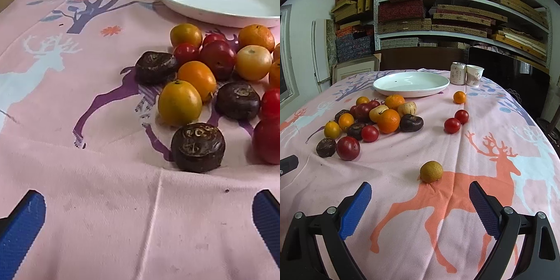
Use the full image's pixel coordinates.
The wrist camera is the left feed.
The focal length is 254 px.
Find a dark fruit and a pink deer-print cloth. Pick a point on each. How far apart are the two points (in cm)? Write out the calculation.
Dark fruit: pixel (197, 146), depth ≈ 17.7 cm
Pink deer-print cloth: pixel (69, 181), depth ≈ 18.1 cm
Gap across the image ≈ 9.8 cm
Depth gap = 18.1 - 17.7 = 0.4 cm
Straight-line distance = √(gap across the image² + depth gap²) = √(9.8² + 0.4²) = 9.8 cm
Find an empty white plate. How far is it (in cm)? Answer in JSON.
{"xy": [224, 0], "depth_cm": 44.0}
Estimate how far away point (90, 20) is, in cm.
39.2
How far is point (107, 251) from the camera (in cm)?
14.4
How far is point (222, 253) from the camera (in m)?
0.139
